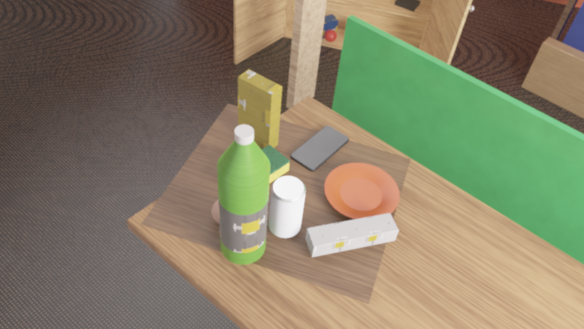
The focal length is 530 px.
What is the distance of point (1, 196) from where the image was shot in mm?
2106

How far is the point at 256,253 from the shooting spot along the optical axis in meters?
1.012

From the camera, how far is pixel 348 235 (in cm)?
104.2

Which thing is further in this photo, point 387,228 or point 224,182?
point 387,228

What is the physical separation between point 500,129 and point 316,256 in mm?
536

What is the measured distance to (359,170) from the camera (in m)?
1.201

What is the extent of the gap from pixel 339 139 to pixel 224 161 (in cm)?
47.0

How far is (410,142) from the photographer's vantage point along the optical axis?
1429 mm

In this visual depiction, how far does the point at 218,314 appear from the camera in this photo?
1.828m

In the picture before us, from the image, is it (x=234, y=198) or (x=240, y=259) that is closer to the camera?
(x=234, y=198)

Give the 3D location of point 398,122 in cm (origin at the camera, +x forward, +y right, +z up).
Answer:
(141.8, 28.8, 11.4)

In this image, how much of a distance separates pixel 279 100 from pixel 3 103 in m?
1.848

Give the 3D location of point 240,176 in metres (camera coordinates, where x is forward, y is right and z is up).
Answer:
(0.849, -0.082, -0.019)

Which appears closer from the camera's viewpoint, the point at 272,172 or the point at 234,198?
the point at 234,198

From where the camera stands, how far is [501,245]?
1.098 meters

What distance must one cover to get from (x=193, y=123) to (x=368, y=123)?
1.183 metres

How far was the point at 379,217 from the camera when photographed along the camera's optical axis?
1079 millimetres
